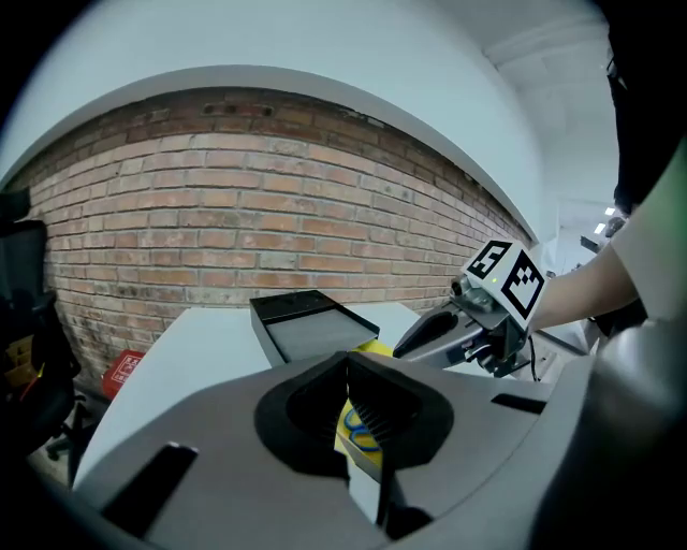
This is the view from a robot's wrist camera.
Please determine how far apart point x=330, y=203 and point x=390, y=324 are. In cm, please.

They're about 43.7 cm apart.

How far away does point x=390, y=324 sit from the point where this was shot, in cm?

It's 50.3 cm away.

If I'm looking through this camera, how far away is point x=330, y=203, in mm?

The camera is 493 mm from point x=330, y=203.

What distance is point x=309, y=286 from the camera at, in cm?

It's about 53.6 cm away.

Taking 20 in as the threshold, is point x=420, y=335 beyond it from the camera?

no

